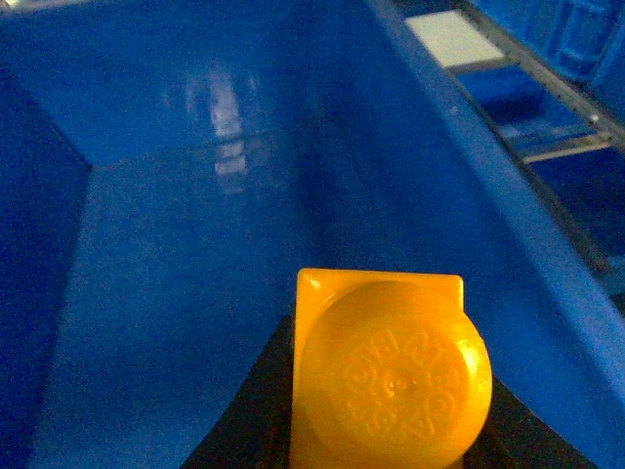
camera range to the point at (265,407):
0.068 m.
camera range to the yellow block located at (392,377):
0.061 m.
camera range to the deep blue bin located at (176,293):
0.354 m.
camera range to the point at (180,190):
0.423 m.
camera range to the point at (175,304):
0.348 m.
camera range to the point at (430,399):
0.060 m.
